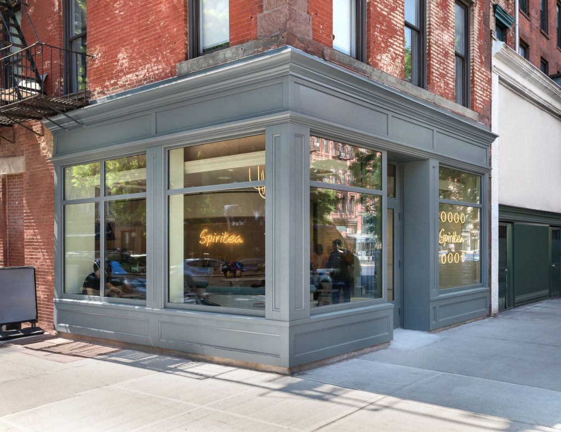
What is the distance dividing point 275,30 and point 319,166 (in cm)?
194

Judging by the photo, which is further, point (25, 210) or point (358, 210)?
point (25, 210)

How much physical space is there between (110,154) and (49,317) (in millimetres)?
3596

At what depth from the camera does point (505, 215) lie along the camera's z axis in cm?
1373

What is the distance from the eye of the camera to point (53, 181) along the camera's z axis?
428 inches

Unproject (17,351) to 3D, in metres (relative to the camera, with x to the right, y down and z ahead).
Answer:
(-4.31, 2.22, 9.22)

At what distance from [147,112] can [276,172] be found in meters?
2.86

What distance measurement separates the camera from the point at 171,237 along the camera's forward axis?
8.82 metres

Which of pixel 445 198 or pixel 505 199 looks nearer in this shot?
pixel 445 198

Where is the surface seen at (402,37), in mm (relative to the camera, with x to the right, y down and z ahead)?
(2186, -3207, 10078)

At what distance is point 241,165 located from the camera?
313 inches

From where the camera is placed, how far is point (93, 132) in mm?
9953

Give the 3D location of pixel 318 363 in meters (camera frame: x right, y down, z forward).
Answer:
(0.52, 2.02, 7.71)

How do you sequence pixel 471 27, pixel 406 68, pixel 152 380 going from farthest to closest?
pixel 471 27 → pixel 406 68 → pixel 152 380

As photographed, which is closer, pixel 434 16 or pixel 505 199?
pixel 434 16

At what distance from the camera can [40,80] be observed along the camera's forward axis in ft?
35.7

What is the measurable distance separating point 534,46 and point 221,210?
1416 cm

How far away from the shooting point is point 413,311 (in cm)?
1060

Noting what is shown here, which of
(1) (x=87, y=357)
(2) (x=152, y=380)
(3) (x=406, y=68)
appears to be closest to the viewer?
(2) (x=152, y=380)

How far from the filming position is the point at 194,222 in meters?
8.53

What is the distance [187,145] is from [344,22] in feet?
10.4

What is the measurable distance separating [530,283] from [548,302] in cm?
100

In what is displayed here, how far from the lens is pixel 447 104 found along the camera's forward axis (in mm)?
11273
